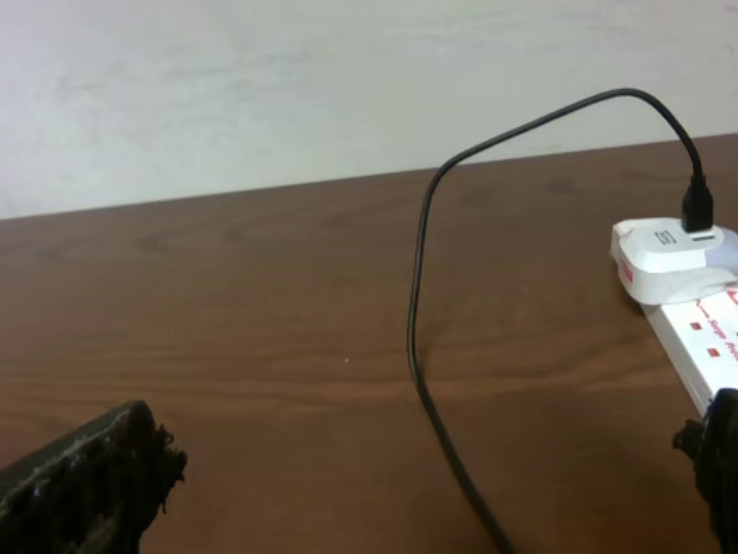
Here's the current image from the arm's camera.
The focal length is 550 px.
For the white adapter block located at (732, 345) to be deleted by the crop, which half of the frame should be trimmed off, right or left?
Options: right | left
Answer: right
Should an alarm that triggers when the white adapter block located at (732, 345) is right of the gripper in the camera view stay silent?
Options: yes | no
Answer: no
